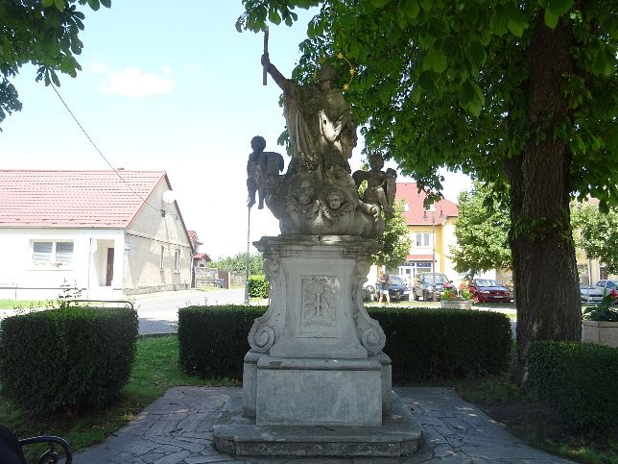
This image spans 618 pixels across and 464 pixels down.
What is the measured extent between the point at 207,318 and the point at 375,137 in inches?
193

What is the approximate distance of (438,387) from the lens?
309 inches

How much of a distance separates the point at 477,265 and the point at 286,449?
103 ft

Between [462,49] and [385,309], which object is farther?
[385,309]

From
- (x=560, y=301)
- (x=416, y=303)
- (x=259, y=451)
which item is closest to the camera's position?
(x=259, y=451)

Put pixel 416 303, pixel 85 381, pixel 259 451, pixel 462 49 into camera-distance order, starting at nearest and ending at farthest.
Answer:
pixel 462 49 → pixel 259 451 → pixel 85 381 → pixel 416 303

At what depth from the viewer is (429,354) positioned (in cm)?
831

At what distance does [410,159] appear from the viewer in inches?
376

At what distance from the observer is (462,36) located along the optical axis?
3.80 metres

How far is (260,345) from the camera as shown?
5.17 metres

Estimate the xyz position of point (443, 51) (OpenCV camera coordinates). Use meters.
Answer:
(0.92, -1.24, 3.39)

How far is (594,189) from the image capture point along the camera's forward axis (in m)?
6.85

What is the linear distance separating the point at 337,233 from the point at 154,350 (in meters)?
6.65

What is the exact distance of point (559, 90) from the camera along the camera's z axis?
661 cm

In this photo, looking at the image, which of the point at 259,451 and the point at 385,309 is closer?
the point at 259,451

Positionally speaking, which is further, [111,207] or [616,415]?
[111,207]

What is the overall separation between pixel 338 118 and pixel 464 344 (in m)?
4.74

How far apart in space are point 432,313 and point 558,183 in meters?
2.96

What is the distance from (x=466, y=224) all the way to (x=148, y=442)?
30.8 meters

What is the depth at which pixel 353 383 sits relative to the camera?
4840mm

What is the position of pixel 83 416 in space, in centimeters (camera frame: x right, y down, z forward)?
(-260, 213, 572)

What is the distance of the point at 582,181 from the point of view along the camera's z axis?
6980 millimetres

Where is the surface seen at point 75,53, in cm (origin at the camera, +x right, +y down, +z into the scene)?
(-286, -218, 606)
